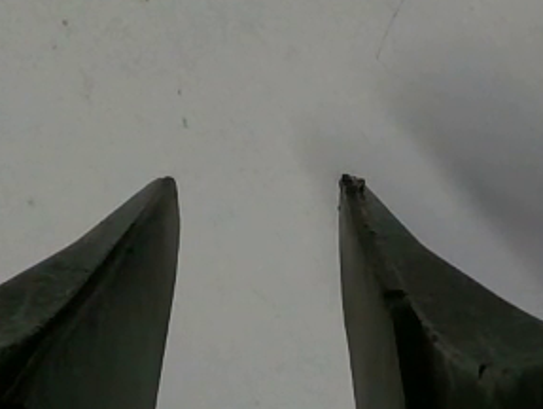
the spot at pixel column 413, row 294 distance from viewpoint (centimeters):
9.1
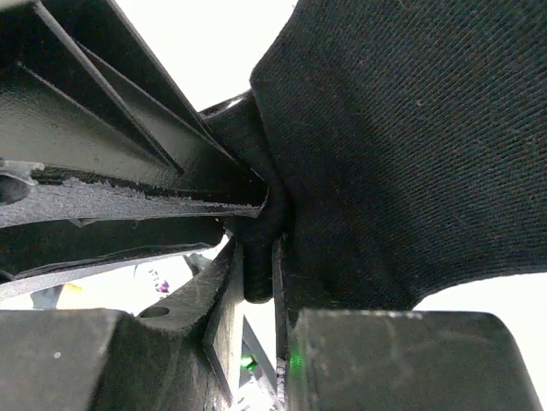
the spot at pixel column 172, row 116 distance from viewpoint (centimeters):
11.1
